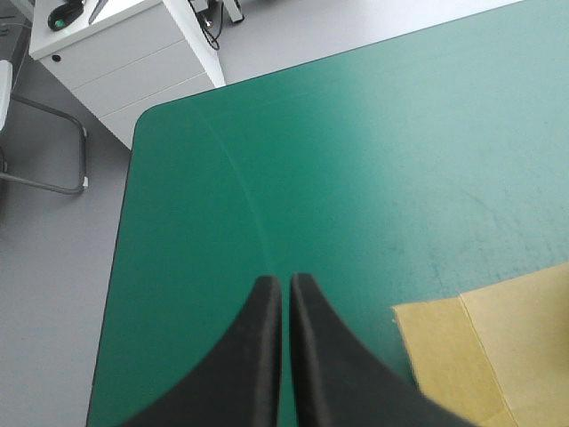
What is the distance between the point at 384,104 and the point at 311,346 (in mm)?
468

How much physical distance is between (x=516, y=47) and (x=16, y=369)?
1.743 m

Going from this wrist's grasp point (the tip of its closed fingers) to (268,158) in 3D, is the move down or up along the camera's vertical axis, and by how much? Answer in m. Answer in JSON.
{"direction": "up", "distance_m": 0.071}

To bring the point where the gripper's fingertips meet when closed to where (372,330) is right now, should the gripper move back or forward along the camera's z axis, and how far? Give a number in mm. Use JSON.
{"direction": "forward", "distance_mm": 269}

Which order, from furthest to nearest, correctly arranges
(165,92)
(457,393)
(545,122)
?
(165,92) → (545,122) → (457,393)

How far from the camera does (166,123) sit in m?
0.624

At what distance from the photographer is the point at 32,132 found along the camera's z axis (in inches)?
87.86

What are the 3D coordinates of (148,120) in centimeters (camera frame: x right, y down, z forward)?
(-19.3, -10.3, 64.0)

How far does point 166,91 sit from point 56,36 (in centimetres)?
37.5

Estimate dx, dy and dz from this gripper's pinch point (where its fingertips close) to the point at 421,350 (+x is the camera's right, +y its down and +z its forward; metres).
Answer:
(0.115, 0.101, 0.247)

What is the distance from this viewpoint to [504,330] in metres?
0.356

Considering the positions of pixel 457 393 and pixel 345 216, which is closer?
pixel 457 393

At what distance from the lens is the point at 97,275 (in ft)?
5.323

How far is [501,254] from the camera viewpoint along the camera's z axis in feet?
1.272

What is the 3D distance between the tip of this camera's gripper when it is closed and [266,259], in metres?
0.343

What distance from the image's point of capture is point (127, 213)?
1.830 feet

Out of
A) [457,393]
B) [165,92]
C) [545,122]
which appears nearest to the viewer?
[457,393]

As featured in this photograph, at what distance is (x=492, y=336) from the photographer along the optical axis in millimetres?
357

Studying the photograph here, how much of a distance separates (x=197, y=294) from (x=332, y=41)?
5.194 feet

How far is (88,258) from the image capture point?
66.02 inches

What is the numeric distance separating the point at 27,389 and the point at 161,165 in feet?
4.329

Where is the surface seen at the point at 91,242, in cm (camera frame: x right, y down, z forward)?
(-73.5, 19.7, 171.4)

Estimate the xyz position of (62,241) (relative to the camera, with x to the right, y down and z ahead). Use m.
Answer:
(-0.868, 0.199, 1.765)

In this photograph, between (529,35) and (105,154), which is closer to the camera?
(529,35)

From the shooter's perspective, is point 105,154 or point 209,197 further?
point 105,154

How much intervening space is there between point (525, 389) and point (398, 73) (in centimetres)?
35.6

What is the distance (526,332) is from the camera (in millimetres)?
351
